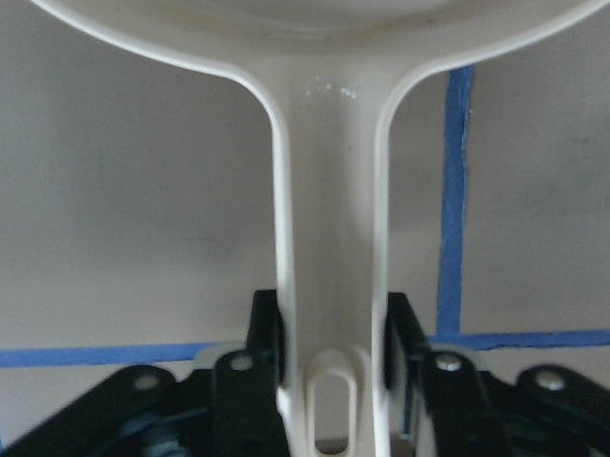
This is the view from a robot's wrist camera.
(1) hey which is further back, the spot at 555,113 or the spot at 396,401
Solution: The spot at 555,113
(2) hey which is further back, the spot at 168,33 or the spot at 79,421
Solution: The spot at 168,33
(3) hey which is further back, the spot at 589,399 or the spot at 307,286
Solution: The spot at 307,286
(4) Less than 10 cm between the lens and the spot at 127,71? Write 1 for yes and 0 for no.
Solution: 0
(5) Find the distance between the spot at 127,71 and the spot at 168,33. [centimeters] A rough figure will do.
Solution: 8 cm
